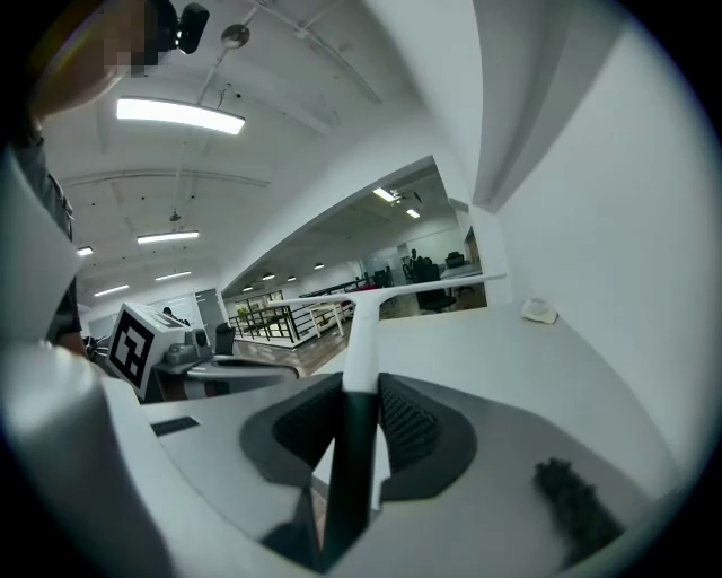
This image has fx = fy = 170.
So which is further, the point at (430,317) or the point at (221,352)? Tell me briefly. The point at (221,352), by depth.
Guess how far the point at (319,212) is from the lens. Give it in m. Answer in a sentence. It's roughly 2.26 meters from the lens.
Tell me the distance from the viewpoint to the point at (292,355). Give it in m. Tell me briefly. Around 3.05 meters.
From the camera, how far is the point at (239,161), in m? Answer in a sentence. I'd estimate 2.01 meters.
